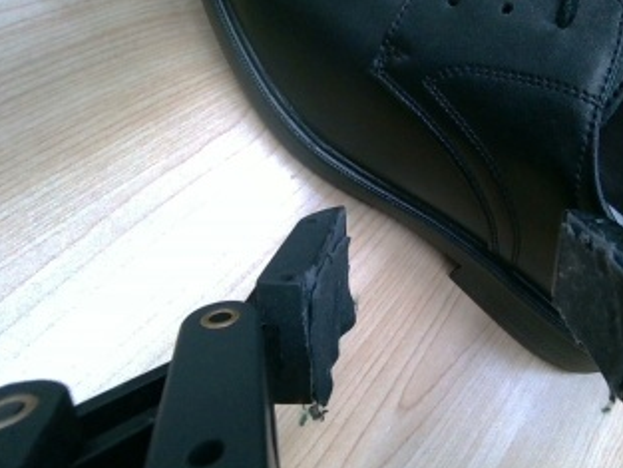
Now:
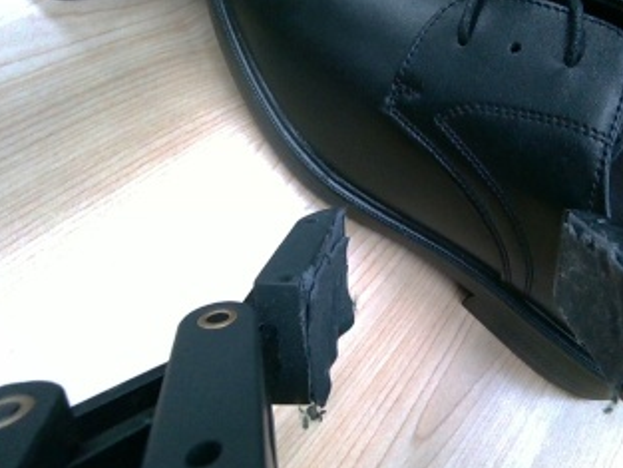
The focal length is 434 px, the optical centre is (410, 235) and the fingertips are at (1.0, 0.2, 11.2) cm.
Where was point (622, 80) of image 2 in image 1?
[614, 42]
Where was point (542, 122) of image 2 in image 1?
[532, 84]
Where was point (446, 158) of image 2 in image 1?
[435, 122]
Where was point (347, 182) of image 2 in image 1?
[334, 149]
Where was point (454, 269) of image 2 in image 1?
[442, 240]
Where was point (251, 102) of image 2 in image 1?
[237, 66]
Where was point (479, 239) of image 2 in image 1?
[466, 207]
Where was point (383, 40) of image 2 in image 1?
[372, 1]
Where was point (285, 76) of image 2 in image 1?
[271, 38]
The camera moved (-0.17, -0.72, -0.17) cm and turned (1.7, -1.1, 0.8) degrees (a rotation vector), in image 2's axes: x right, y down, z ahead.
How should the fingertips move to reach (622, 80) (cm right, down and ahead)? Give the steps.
Same point in image 1: (614, 42)
Lens distortion: small
Without the rotation = (614, 42) rotated by (-1.7, 1.1, -0.8) degrees = (619, 53)
Disparity in y = 53 − 80 = -27 px
Pixels from centre = 53 − 235 = -182 px
Depth = (focal length × move down − pixels from centre × move ahead) ÷ disparity = (434 × (-0.72) − (-182) × (-0.17)) ÷ (-27) = (-312.48 − 30.94) ÷ (-27) = -343.42 ÷ (-27) = 12.7 cm
Right of the camera = (x − centre x) × depth ÷ focal length = (622 − 410) × 12.7 ÷ 434 = 6.2 cm
Down from the camera = (y − centre y) × depth ÷ focal length = (80 − 235) × 12.7 ÷ 434 = -4.5 cm
From the fingertips = (right, down, depth) − fingertips = (6.2, -4.5, 12.7) − (1.0, 0.2, 11.2) = (5.2, -4.7, 1.5) cm
Between the fingers? no
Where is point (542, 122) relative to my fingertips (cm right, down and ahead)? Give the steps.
Same point in image 1: (532, 84)
Lens distortion: small
Without the rotation = (532, 84) rotated by (-1.7, 1.1, -0.8) degrees = (538, 96)
Disparity in y = 96 − 122 = -26 px
Pixels from centre = 96 − 235 = -139 px
Depth = (focal length × move down − pixels from centre × move ahead) ÷ disparity = (434 × (-0.72) − (-139) × (-0.17)) ÷ (-26) = (-312.48 − 23.63) ÷ (-26) = -336.11 ÷ (-26) = 12.9 cm
Right of the camera = (x − centre x) × depth ÷ focal length = (542 − 410) × 12.9 ÷ 434 = 3.9 cm
Down from the camera = (y − centre y) × depth ÷ focal length = (122 − 235) × 12.9 ÷ 434 = -3.4 cm
From the fingertips = (right, down, depth) − fingertips = (3.9, -3.4, 12.9) − (1.0, 0.2, 11.2) = (2.9, -3.6, 1.7) cm
Between the fingers? no
